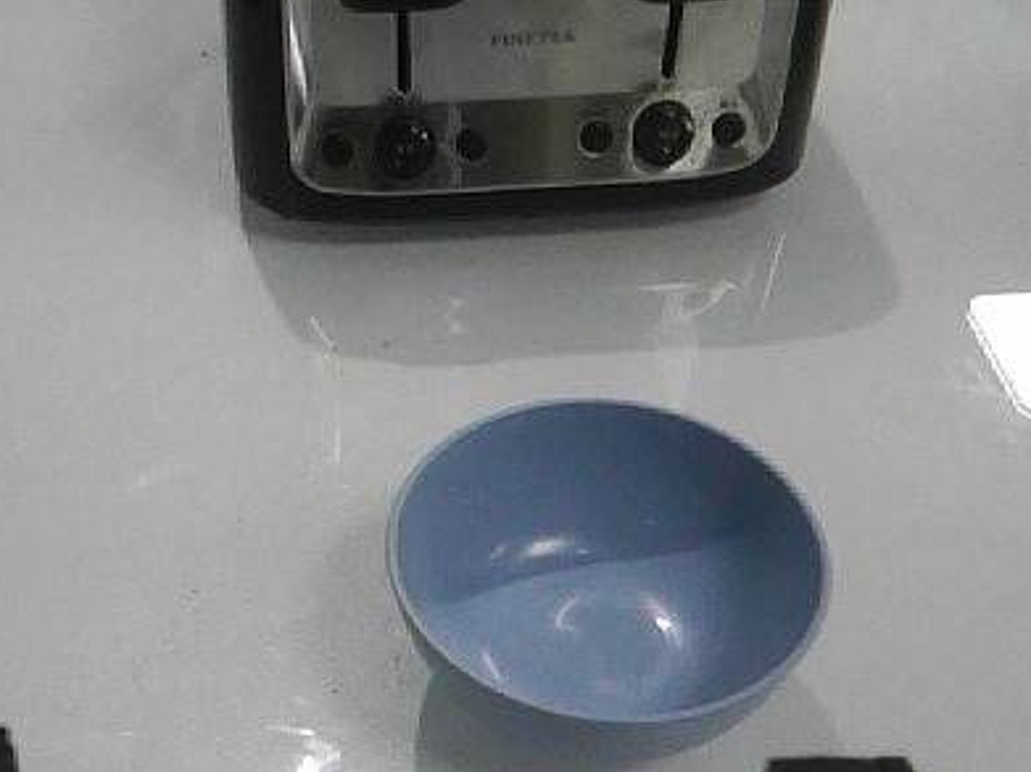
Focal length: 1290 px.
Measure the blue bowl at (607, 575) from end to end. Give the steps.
Physical span ~ 13.2 cm
Edge pixels: (388, 538), (823, 606)
Span in the image = sqrt((823 - 388)**2 + (606 - 538)**2) = 440 px
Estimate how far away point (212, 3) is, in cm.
77.7
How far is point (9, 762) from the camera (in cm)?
10.6
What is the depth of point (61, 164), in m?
0.659
